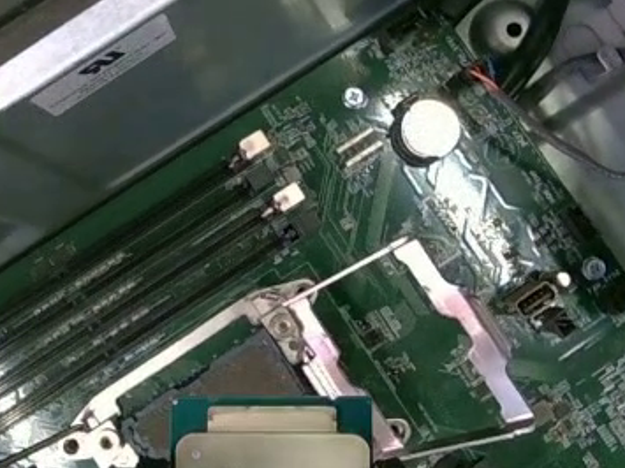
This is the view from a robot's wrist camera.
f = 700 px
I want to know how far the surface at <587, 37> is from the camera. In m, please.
0.273 m
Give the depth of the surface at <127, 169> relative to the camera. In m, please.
0.226 m
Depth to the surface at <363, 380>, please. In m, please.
0.241 m
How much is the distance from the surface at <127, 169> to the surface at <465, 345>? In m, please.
0.129 m
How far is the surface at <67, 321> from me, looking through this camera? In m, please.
0.231 m
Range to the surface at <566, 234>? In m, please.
0.251 m
